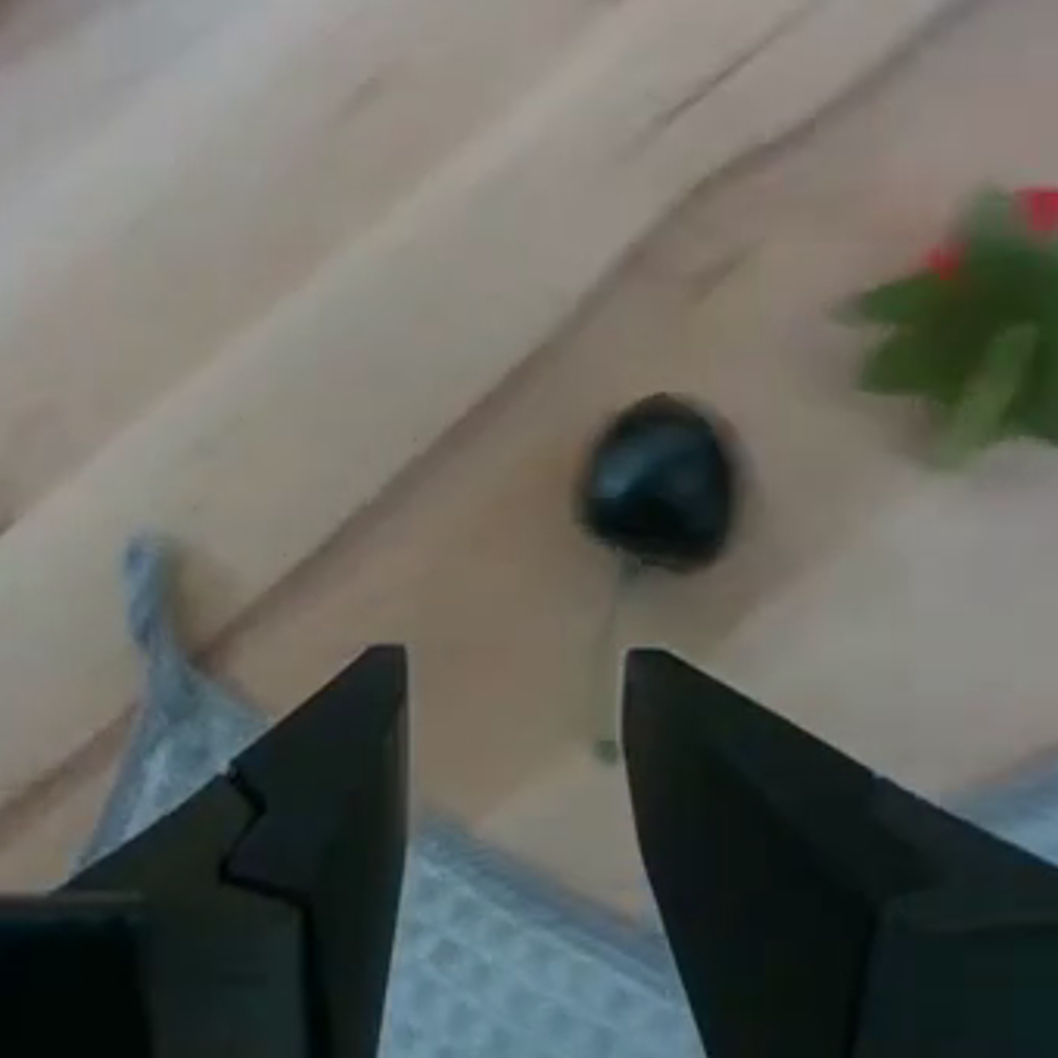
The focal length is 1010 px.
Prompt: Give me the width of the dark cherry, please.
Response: about 22 millimeters

